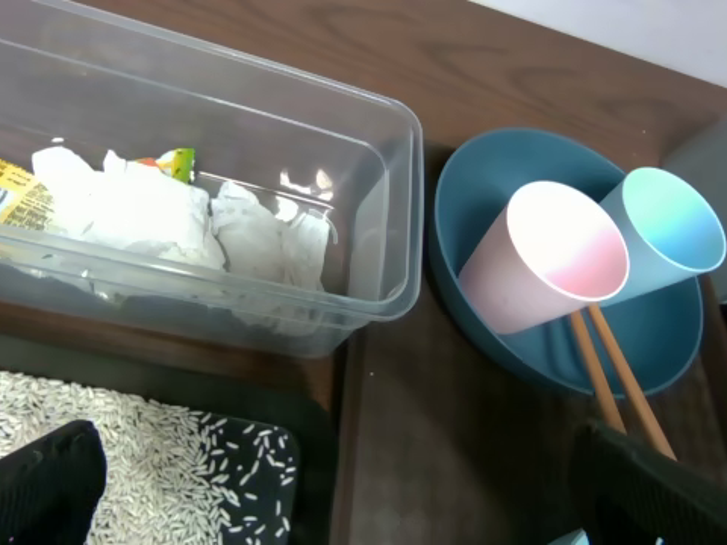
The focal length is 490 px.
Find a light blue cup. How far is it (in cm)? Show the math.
Pixel: (667, 220)
Endpoints: (629, 173), (668, 284)
Span in pixels = sqrt((668 - 629)**2 + (284 - 173)**2) = 118 px
True span ~ 7.4 cm
Depth = focal length * true span / span in pixels = 490 * 7.4 / 118 = 30.7 cm
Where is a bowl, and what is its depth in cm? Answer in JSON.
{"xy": [512, 158], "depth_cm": 37.7}
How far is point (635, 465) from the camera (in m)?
0.075
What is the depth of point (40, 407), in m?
0.240
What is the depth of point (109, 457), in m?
0.238
